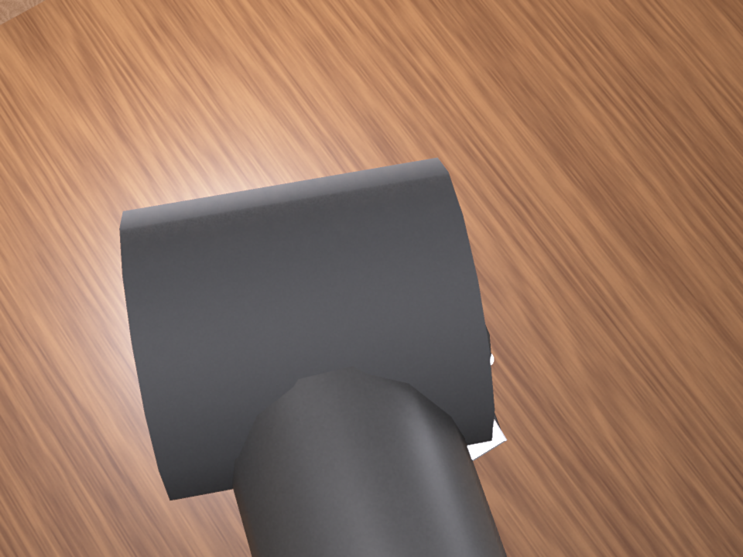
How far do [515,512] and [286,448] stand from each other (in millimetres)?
577

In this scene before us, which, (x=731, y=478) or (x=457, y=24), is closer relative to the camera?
(x=731, y=478)

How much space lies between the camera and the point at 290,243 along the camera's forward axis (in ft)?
0.889

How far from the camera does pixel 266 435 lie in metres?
0.267

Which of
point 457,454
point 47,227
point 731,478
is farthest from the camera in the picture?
point 47,227

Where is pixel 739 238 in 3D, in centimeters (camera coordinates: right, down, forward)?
(23.1, -2.5, 88.5)

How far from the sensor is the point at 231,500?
82.5 centimetres

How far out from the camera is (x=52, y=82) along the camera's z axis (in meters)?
0.926

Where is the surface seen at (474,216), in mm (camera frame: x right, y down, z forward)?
(65, -39, 891)

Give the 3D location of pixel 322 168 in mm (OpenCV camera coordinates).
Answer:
(-31, -71, 903)

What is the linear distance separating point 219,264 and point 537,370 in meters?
0.602

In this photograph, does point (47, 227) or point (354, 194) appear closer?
point (354, 194)

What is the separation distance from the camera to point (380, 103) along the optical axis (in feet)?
3.019

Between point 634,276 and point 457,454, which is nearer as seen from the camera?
point 457,454

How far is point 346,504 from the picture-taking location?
25.6 centimetres

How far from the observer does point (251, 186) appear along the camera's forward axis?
2.948 ft

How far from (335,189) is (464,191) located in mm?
620

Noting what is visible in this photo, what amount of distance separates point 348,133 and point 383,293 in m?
0.653

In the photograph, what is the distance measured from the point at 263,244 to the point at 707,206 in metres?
0.666

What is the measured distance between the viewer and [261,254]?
0.270m

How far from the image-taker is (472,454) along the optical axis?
1.509 ft

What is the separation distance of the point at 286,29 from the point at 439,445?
70.6cm

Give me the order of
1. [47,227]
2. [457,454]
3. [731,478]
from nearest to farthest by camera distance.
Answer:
[457,454], [731,478], [47,227]
